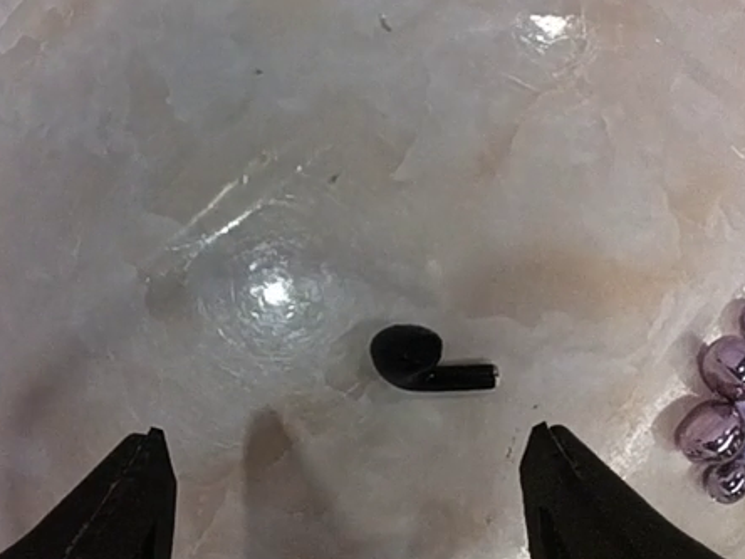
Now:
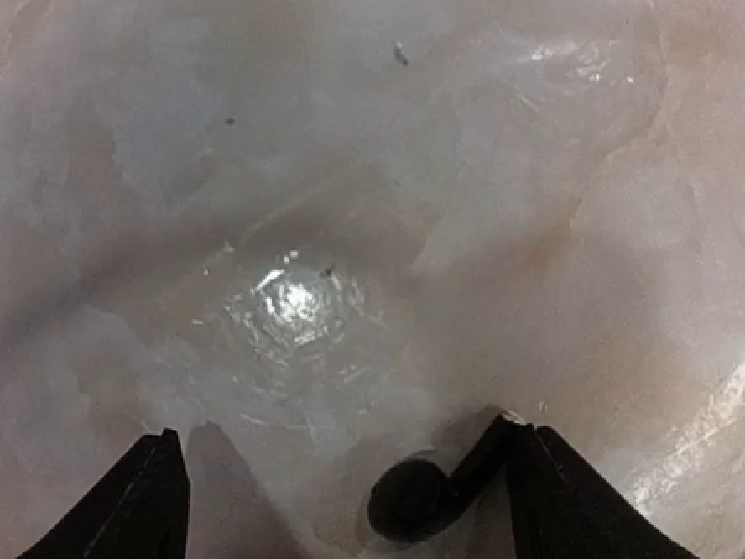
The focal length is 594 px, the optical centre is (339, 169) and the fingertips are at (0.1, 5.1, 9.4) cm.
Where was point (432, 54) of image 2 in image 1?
[408, 23]
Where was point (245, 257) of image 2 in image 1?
[272, 168]
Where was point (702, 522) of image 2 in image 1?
[625, 378]
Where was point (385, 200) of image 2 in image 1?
[374, 127]
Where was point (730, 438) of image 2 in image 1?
[645, 311]
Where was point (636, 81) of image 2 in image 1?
[562, 43]
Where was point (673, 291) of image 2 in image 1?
[591, 194]
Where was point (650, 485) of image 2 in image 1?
[582, 345]
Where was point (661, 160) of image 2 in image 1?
[580, 100]
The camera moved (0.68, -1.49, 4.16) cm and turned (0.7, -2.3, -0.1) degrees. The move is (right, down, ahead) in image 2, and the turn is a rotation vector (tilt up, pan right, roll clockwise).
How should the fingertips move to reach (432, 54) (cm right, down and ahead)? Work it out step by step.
Match in image 1: (408, 23)
Lens distortion: too large to triangulate
Depth by eye ≈ 11.8 cm
Right of the camera = (x - centre x) · depth / focal length = (432 - 339) · 11.8 / 594 = 1.8 cm
Down from the camera = (y - centre y) · depth / focal length = (54 - 169) · 11.8 / 594 = -2.3 cm
Offset = (right, down, depth) - fingertips = (1.8, -2.3, 11.8) - (0.1, 5.1, 9.4) = (1.7, -7.4, 2.4) cm
Between the fingers? no
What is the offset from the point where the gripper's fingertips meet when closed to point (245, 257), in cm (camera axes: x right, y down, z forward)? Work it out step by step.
Match in image 1: (272, 168)
Lens distortion: small
Without the rotation = (272, 168) rotated by (-0.7, 2.3, 0.1) degrees = (296, 175)
Disparity in y = 175 - 257 = -82 px
Pixels from centre = 175 - 169 = 6 px
Depth = (focal length · move down - pixels from centre · move ahead) / disparity = (594 · (-1.49) - 6 · 4.16) / (-82) = (-885.06 - 24.96) / (-82) = -910.02 / (-82) = 11.1 cm
Right of the camera = (x - centre x) · depth / focal length = (245 - 339) · 11.1 / 594 = -1.8 cm
Down from the camera = (y - centre y) · depth / focal length = (257 - 169) · 11.1 / 594 = 1.6 cm
Offset = (right, down, depth) - fingertips = (-1.8, 1.6, 11.1) - (0.1, 5.1, 9.4) = (-1.9, -3.5, 1.7) cm
Between the fingers? no
